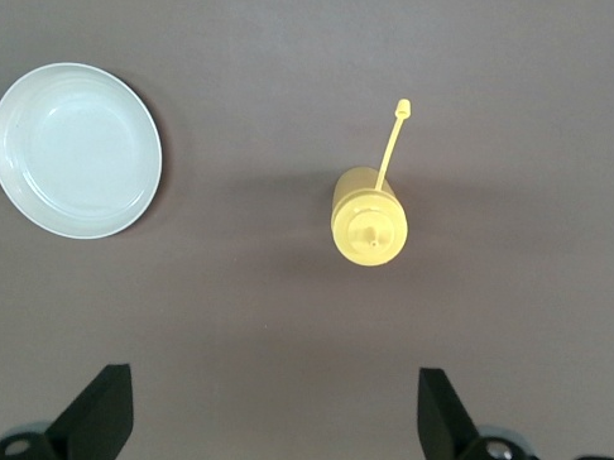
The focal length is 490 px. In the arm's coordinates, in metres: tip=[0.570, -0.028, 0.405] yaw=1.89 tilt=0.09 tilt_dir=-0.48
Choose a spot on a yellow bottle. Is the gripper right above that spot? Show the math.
Yellow bottle: pixel (368, 219)
Spot straight below the gripper: (320, 191)
Gap right in the picture: about 0.044 m
Gap up in the picture: about 0.003 m
Picture right, in the arm's axes = (cos(yaw), sin(yaw)) = (cos(1.89), sin(1.89)) = (-0.314, 0.949)
Picture up, in the arm's axes = (-sin(yaw), cos(yaw)) = (-0.949, -0.314)
Move = gap right * picture right + gap up * picture up = 0.044 * (-0.314, 0.949) + 0.003 * (-0.949, -0.314) = (-0.017, 0.041) m
New position = tip + move = (0.570, -0.028) + (-0.017, 0.041) = (0.553, 0.013) m
Distance to move = sqrt((-0.017)^2 + 0.041^2) = 0.044 m
Lined up (within 0.02 m)? 0.044 >= 0.02, so no
